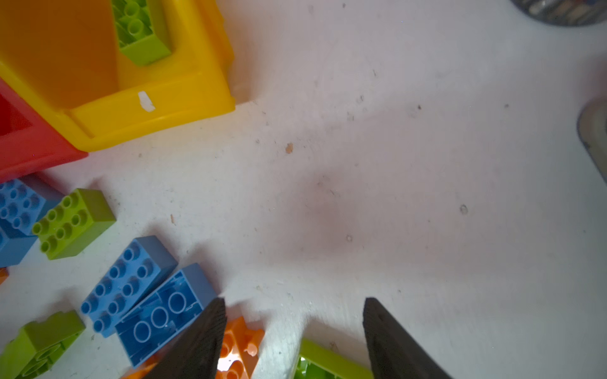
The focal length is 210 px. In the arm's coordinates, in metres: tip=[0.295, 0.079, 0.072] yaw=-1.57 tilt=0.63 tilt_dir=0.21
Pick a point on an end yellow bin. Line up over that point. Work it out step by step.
End yellow bin: pixel (66, 69)
Spot straight below the gripper: (308, 276)
Offset right in the picture ≈ -0.169 m
Offset up in the picture ≈ 0.136 m
Picture right, in the arm's axes = (cos(yaw), sin(yaw)) = (cos(-1.57), sin(-1.57)) = (0.001, -1.000)
Picture up, in the arm's axes = (-sin(yaw), cos(yaw)) = (1.000, 0.001)
Move = offset right × picture right + offset up × picture up = -0.169 × (0.001, -1.000) + 0.136 × (1.000, 0.001) = (0.136, 0.169) m
New position = tip + move = (0.295, 0.079) + (0.136, 0.169) = (0.431, 0.248) m
Distance to move = √(0.136² + 0.169²) = 0.217 m
Lined up to begin with (within 0.02 m)? 0.217 ≥ 0.02, so no
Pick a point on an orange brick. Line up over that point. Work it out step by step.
Orange brick: pixel (241, 340)
Spot straight below the gripper: (308, 276)
Offset right in the picture ≈ -0.045 m
Offset up in the picture ≈ -0.038 m
Picture right, in the arm's axes = (cos(yaw), sin(yaw)) = (cos(-1.57), sin(-1.57)) = (0.001, -1.000)
Picture up, in the arm's axes = (-sin(yaw), cos(yaw)) = (1.000, 0.001)
Move = offset right × picture right + offset up × picture up = -0.045 × (0.001, -1.000) + (-0.038) × (1.000, 0.001) = (-0.038, 0.045) m
New position = tip + move = (0.295, 0.079) + (-0.038, 0.045) = (0.257, 0.124) m
Distance to move = √((-0.038)² + 0.045²) = 0.059 m
Lined up to begin with (within 0.02 m)? 0.059 ≥ 0.02, so no
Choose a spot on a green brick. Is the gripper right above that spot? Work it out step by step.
Green brick: pixel (76, 221)
Spot straight below the gripper: (308, 276)
Offset right in the picture ≈ -0.181 m
Offset up in the picture ≈ 0.035 m
Picture right, in the arm's axes = (cos(yaw), sin(yaw)) = (cos(-1.57), sin(-1.57)) = (0.001, -1.000)
Picture up, in the arm's axes = (-sin(yaw), cos(yaw)) = (1.000, 0.001)
Move = offset right × picture right + offset up × picture up = -0.181 × (0.001, -1.000) + 0.035 × (1.000, 0.001) = (0.035, 0.181) m
New position = tip + move = (0.295, 0.079) + (0.035, 0.181) = (0.330, 0.260) m
Distance to move = √(0.035² + 0.181²) = 0.184 m
Lined up (within 0.02 m)? 0.184 ≥ 0.02, so no
